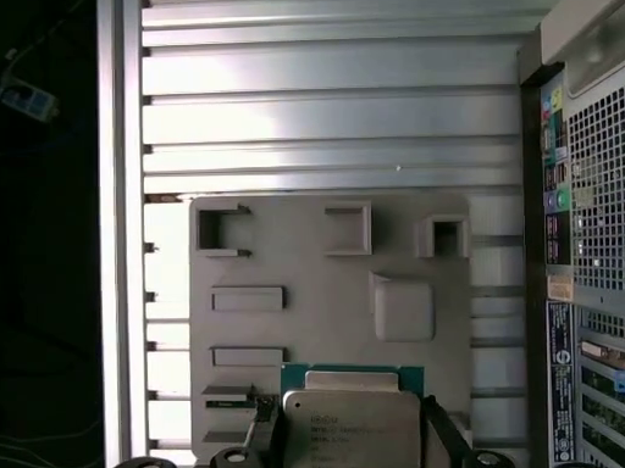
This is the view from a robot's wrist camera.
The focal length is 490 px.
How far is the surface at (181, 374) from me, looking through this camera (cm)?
38.5

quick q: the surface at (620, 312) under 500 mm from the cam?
Yes.

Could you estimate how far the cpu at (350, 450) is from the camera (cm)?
14.7

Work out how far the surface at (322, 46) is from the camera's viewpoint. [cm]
38.9

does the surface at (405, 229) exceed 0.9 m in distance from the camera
No.

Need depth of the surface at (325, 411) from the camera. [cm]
14.8

